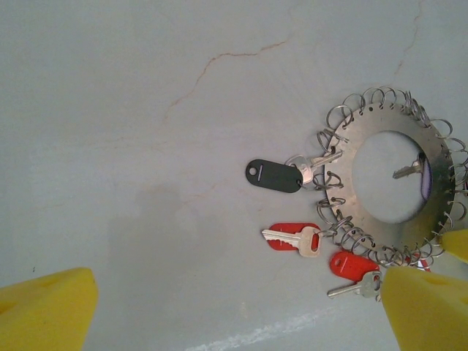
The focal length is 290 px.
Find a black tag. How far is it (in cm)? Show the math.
Location: (268, 175)
Endpoints: (245, 169), (301, 182)
Apparent span = sqrt((301 - 245)**2 + (182 - 169)**2) = 57 px
Actual span ~ 4.9 cm
Distance from the camera = focal length * actual span / apparent span = 290 * 4.9 / 57 = 24.9 cm
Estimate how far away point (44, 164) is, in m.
0.197
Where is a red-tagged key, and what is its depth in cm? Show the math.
Location: (349, 266)
Endpoints: (350, 279), (357, 256)
Apparent span = sqrt((357 - 350)**2 + (279 - 256)**2) = 24 px
Actual span ~ 2.2 cm
Distance from the camera = focal length * actual span / apparent span = 290 * 2.2 / 24 = 26.6 cm
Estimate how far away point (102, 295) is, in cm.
20.0
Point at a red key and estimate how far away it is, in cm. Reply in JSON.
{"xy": [291, 228], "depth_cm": 23.8}
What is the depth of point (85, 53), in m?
0.208
